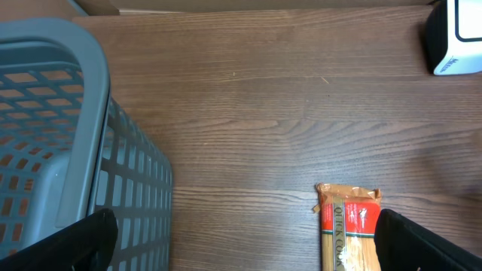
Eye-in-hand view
Compared with the jaws, the grey basket at column 84, row 165 is off to the left.
Along the gripper's pointing direction, the grey basket at column 84, row 165 lies ahead of the fingertips by 55 millimetres.
From the lens, the pasta pack at column 350, row 210 is about 353 millimetres away.
The arm's lateral step to align the jaws with the pasta pack at column 350, row 210 is 157 millimetres to the right.
